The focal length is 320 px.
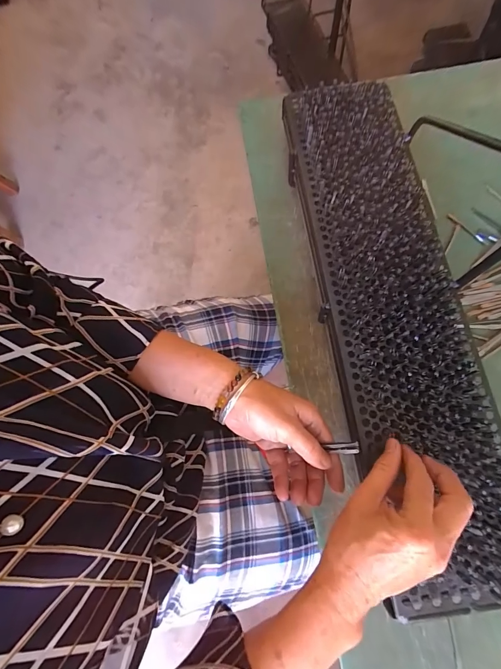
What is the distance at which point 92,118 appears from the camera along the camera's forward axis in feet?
4.785

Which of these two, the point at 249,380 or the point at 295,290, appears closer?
the point at 249,380

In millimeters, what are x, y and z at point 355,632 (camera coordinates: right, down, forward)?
(75, 209, 216)

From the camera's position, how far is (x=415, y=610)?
0.868ft

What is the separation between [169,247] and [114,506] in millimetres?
1107

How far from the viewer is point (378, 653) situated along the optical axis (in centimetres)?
31.0

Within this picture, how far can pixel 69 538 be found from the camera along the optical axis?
0.206m

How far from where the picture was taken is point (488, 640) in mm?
305

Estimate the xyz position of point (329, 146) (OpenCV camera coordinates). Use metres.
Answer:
(0.099, -0.230, 0.387)

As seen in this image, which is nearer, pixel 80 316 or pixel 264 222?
pixel 80 316

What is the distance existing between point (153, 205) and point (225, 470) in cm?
113.8

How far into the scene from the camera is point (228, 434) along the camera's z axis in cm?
42.3

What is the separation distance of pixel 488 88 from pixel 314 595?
714mm

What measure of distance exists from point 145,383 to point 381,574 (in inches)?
9.73

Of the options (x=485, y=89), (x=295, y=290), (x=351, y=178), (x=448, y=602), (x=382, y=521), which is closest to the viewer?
(x=382, y=521)

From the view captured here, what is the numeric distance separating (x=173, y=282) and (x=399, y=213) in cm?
94.5

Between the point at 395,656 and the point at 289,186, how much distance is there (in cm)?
57.3

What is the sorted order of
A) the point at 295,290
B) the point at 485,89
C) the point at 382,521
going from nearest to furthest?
the point at 382,521 → the point at 295,290 → the point at 485,89

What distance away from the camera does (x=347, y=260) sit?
1.182 feet

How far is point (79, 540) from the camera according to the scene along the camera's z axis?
210 mm

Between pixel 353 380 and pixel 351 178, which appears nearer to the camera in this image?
pixel 353 380

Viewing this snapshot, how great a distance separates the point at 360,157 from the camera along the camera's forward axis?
1.243 feet

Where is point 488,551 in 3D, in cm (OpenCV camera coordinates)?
(21.2, 19.2, 26.5)
